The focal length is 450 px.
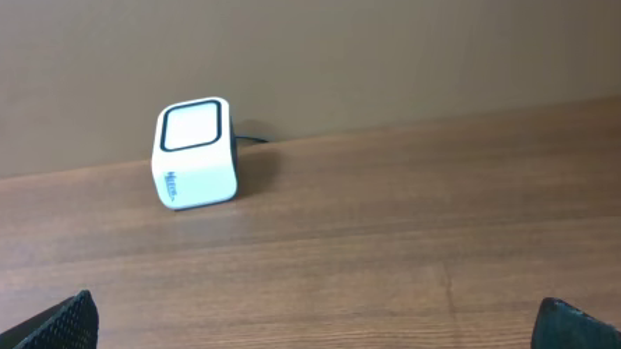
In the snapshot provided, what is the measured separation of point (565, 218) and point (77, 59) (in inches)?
23.80

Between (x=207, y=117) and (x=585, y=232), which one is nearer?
(x=585, y=232)

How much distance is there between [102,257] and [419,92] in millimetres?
428

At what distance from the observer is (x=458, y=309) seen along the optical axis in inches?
12.95

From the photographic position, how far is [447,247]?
0.388 m

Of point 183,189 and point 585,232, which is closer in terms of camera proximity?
point 585,232

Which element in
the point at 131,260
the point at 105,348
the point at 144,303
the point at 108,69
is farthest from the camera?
the point at 108,69

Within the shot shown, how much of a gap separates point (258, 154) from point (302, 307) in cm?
29.9

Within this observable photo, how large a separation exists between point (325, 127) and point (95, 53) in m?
0.323

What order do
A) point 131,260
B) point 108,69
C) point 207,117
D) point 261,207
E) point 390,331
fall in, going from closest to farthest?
point 390,331
point 131,260
point 261,207
point 207,117
point 108,69

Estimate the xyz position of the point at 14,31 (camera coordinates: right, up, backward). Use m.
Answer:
(-0.387, 0.187, -0.584)

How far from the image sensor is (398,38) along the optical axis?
0.567 meters

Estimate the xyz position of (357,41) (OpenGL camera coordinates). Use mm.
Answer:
(61, 170, -570)

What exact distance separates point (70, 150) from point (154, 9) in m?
0.258

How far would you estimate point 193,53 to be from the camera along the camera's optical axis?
23.17 inches

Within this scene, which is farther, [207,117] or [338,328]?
[207,117]

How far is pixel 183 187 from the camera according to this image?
0.506 meters

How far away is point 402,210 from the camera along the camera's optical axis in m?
0.447

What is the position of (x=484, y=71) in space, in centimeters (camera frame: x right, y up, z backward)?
(22.8, 13.4, -58.3)

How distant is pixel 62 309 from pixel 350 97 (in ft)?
1.803

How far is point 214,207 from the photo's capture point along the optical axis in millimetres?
514

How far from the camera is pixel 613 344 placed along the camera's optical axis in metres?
0.072

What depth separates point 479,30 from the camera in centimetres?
55.6
